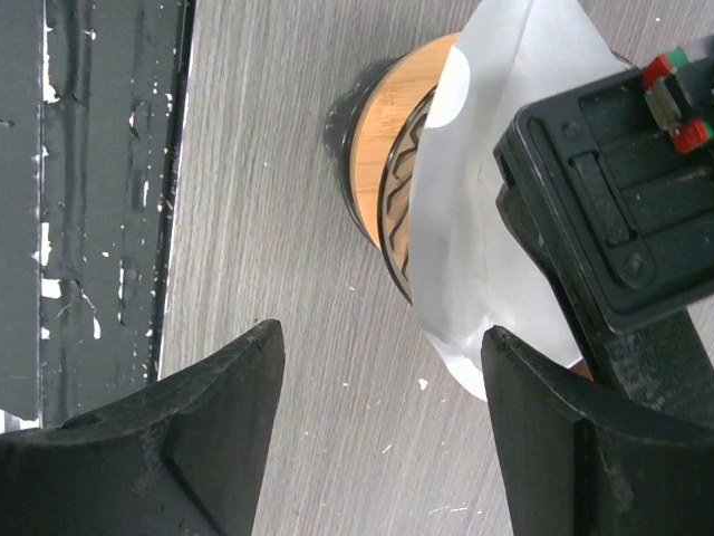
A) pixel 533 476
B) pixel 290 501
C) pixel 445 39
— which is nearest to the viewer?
pixel 533 476

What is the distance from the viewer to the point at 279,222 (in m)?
0.307

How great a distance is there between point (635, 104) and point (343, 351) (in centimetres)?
27.7

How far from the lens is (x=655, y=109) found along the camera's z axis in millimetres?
95

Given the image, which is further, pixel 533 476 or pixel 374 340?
pixel 374 340

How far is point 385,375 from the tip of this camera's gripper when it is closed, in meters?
0.227

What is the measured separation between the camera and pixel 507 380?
113 mm

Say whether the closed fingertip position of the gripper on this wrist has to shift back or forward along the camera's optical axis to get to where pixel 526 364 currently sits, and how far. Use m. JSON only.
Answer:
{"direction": "back", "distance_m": 0.047}

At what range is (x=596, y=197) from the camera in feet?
0.313

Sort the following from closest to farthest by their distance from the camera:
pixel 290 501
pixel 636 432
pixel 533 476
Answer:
pixel 636 432 → pixel 533 476 → pixel 290 501

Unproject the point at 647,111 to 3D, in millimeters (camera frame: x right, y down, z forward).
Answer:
(63, -34, 100)

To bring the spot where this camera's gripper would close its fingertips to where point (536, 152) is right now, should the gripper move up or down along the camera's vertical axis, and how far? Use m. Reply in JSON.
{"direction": "up", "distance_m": 0.044}

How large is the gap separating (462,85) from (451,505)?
0.417 metres

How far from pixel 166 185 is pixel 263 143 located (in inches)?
2.37

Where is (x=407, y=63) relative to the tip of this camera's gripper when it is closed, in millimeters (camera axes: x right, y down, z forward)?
(14, -105, 51)

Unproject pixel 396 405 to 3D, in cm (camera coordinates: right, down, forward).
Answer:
(3.2, 10.9, 38.0)

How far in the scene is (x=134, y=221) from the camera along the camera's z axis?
287 mm

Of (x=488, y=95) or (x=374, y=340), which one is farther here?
(x=374, y=340)

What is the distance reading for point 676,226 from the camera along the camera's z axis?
0.094 m

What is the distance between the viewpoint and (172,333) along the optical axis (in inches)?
12.45

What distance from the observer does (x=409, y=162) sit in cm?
16.3

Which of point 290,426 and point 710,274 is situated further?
point 290,426

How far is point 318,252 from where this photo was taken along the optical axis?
1.048 feet

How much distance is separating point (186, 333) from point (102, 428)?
261 mm

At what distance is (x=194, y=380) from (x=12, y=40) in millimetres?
236

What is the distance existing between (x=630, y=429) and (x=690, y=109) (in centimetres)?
6.4

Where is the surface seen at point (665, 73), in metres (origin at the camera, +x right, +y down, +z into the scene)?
(0.063, -0.040, 0.094)
